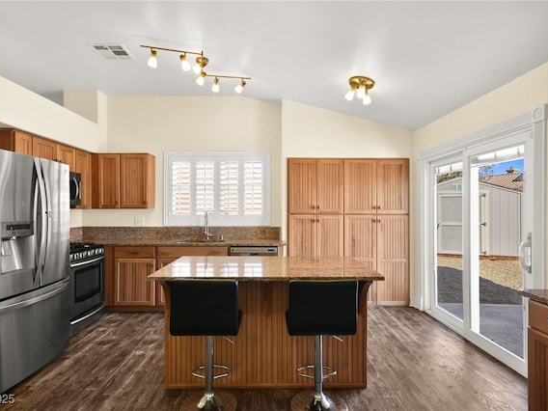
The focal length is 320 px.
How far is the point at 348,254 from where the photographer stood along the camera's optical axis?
4431mm

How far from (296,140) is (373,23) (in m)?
2.25

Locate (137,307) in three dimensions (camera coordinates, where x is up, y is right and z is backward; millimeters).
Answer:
(-1330, -1787, -4168)

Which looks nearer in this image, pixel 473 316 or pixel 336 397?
pixel 336 397

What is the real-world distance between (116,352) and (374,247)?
10.9 feet

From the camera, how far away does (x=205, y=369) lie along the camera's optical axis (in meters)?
2.09

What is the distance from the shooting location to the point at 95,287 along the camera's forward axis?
12.6 ft

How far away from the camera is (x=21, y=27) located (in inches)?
116

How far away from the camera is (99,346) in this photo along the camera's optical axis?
10.3 ft

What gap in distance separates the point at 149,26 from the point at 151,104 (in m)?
2.04

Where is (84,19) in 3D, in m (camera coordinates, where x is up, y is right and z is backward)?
(1.64, -1.68, -2.81)

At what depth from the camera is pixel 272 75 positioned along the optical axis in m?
3.70

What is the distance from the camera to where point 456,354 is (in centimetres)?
301

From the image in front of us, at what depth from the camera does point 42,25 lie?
9.59ft

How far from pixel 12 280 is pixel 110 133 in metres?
2.95

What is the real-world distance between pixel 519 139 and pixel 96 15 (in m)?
3.69

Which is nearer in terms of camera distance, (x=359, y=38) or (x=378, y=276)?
(x=378, y=276)

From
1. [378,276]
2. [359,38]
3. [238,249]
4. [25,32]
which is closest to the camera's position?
[378,276]

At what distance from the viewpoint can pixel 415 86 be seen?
3251 mm

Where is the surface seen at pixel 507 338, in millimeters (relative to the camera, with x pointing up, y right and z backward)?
(-1242, 2187, -3038)

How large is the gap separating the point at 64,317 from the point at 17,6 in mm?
2716

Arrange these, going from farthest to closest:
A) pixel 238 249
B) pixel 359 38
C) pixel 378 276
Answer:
pixel 238 249, pixel 359 38, pixel 378 276

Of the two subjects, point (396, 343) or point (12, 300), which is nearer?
point (12, 300)
